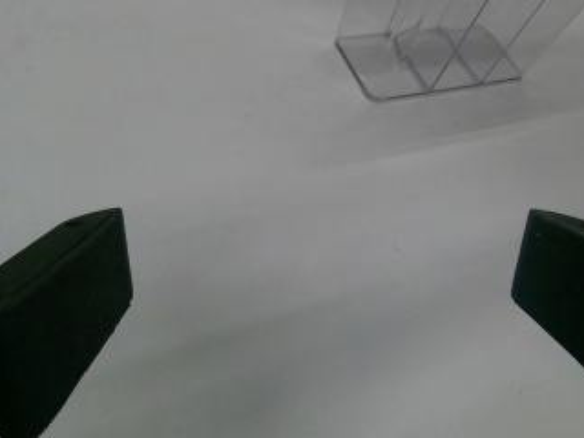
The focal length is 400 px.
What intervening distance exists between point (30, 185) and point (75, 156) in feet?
0.077

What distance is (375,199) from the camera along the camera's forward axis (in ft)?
0.673

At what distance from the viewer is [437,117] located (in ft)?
0.793

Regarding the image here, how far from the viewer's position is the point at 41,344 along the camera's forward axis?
6.2 cm

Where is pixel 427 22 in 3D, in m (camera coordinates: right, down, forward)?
(0.069, -0.100, 0.200)

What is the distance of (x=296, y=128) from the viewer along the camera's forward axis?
0.219 m

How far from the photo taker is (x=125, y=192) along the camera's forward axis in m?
0.184

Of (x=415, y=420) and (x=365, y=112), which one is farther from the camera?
(x=365, y=112)

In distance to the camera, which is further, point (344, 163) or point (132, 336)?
point (344, 163)

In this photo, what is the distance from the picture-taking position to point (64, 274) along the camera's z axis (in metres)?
0.067

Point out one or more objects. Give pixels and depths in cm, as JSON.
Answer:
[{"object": "holder", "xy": [446, 55], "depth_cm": 22.4}]

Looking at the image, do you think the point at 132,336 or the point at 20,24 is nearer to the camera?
the point at 132,336

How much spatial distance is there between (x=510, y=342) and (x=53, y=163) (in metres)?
0.227

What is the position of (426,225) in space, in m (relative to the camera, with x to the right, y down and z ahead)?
(0.069, 0.003, 0.203)

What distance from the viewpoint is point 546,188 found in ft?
0.753

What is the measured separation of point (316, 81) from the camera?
0.784 feet

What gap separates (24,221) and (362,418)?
0.163 metres

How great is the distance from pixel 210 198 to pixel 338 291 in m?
0.074
